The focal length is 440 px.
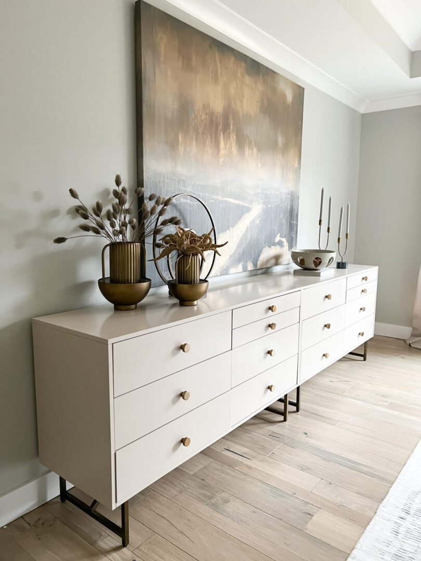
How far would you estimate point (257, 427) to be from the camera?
8.02 ft

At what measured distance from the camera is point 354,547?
5.13 ft

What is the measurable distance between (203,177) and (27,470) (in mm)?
1605

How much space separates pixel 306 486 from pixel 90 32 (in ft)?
6.95

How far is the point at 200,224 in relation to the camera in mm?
2373

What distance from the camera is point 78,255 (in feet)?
5.99

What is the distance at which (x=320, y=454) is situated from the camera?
218 centimetres

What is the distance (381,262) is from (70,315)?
11.2 feet

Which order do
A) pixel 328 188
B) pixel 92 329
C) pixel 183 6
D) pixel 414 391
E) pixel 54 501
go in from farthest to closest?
pixel 328 188, pixel 414 391, pixel 183 6, pixel 54 501, pixel 92 329

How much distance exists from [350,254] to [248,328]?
2.71 m

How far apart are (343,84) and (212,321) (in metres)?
2.85

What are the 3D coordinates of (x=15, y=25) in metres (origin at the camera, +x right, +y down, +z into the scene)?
(-0.68, -0.89, 1.53)

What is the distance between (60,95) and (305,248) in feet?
7.70

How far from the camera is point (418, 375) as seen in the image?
329 cm

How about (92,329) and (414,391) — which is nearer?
(92,329)

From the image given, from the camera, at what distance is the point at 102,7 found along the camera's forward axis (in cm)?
181

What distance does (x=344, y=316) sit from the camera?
3051mm

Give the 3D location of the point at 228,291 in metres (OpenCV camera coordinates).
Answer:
(0.09, 0.06, 2.29)

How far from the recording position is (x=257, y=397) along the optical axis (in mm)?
2182

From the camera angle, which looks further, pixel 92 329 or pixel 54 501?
pixel 54 501

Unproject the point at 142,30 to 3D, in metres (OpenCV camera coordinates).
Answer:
(-0.30, -1.10, 1.92)

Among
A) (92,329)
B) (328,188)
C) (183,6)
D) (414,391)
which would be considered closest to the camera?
(92,329)
